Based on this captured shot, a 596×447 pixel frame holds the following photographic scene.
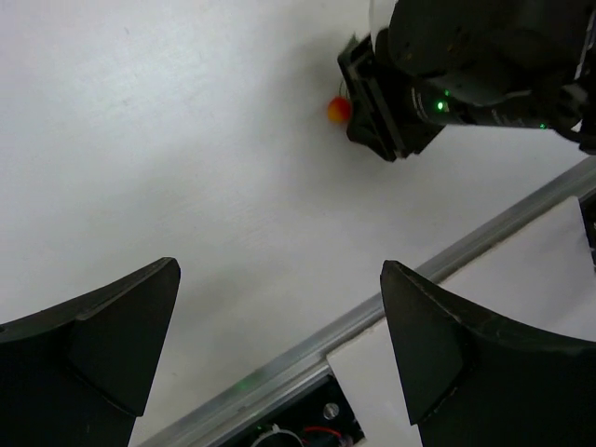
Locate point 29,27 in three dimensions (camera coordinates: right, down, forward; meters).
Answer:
(-0.206, -0.157, 0.286)

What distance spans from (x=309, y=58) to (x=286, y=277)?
222 millimetres

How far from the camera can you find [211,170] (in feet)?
1.138

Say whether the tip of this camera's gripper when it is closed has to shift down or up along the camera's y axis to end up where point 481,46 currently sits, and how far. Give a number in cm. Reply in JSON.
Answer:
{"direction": "up", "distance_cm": 9.2}

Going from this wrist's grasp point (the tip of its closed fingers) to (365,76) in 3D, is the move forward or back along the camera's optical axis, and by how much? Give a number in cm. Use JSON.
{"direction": "forward", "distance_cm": 10.2}

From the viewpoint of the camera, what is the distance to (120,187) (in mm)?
325

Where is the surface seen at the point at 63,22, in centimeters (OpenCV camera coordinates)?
(-18.3, -16.5, 29.2)

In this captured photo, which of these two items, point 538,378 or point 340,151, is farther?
point 340,151

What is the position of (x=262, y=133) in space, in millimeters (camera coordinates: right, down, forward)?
(-28, -91, 355)

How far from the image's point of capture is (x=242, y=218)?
1.190ft

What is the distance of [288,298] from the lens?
39.0cm

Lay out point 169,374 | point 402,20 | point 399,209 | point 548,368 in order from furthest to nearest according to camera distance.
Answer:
point 399,209 > point 169,374 > point 402,20 > point 548,368

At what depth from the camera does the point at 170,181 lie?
33.7 centimetres

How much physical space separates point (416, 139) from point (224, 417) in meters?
0.338

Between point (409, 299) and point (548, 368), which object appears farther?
point (409, 299)

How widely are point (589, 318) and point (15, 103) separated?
29.16 inches

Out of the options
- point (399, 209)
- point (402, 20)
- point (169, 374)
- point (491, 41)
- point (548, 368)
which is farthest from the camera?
point (399, 209)

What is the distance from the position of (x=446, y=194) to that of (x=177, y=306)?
1.070 feet

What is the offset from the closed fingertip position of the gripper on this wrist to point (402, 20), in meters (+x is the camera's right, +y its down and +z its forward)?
(0.058, -0.114, 0.021)

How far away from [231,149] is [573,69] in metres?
0.263

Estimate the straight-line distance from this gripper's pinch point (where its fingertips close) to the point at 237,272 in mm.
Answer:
227

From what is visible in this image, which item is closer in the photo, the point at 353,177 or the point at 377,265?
the point at 353,177

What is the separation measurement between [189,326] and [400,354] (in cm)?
28.2

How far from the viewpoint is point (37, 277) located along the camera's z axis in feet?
1.037

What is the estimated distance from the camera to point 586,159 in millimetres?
494

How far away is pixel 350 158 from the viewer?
38.8 centimetres

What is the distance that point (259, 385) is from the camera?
0.396 m
